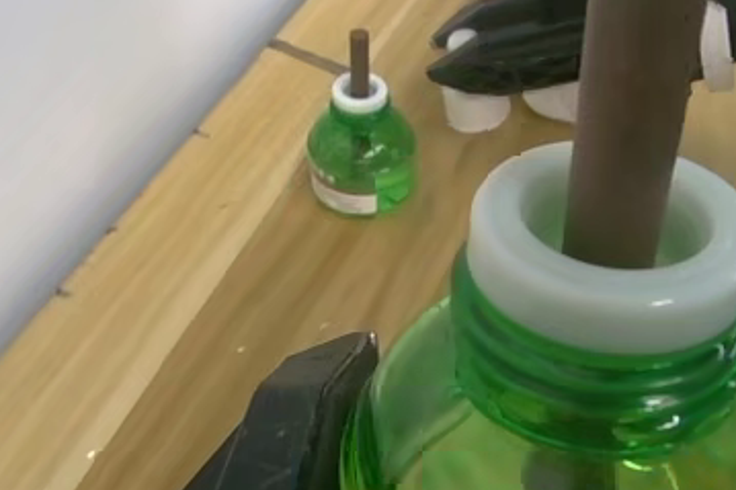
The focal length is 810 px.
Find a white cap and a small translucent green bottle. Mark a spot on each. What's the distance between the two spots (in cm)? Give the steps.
White cap: at (663, 308), depth ≈ 5.7 cm
Small translucent green bottle: at (361, 142), depth ≈ 32.2 cm
Offset in the image plane ≈ 8.3 cm
Depth offset = 32.2 - 5.7 = 26.5 cm
Straight-line distance = sqrt(offset in the image plane^2 + depth offset^2) = sqrt(8.3^2 + 26.5^2) = 27.8 cm
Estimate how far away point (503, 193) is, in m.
0.066
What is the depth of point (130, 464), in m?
0.272
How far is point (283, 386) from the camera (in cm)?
7.9
